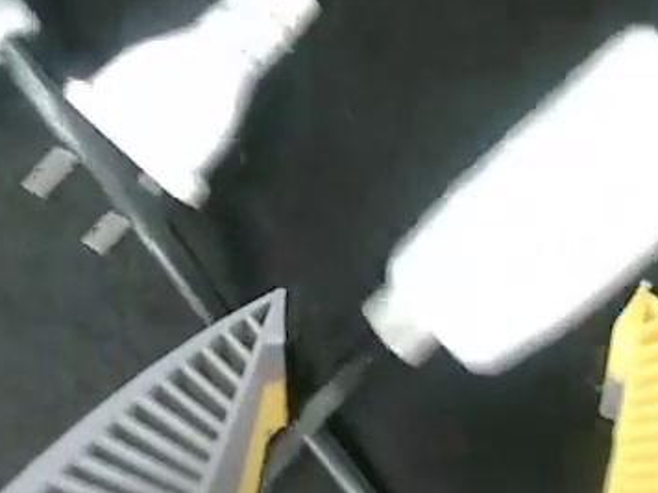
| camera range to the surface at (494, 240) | 11.9 centimeters. |
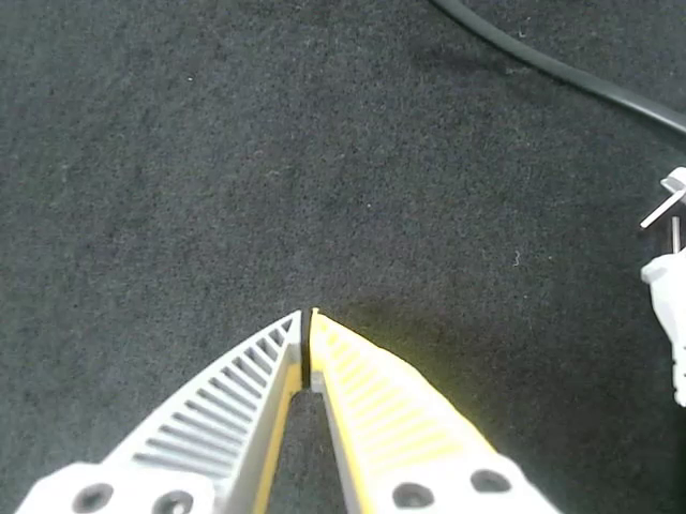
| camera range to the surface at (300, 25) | 16.5 centimeters. |
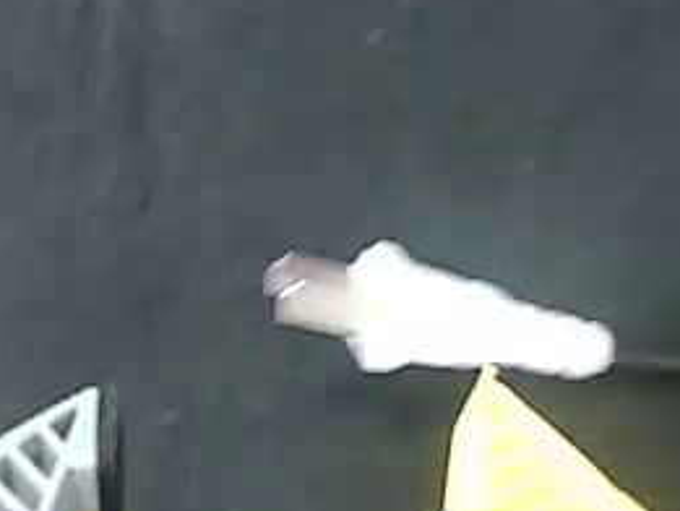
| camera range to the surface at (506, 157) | 20.7 centimeters. |
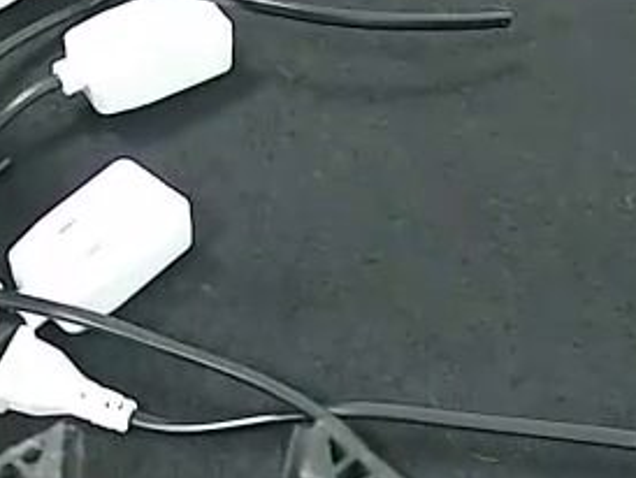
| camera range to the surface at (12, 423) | 27.3 centimeters. |
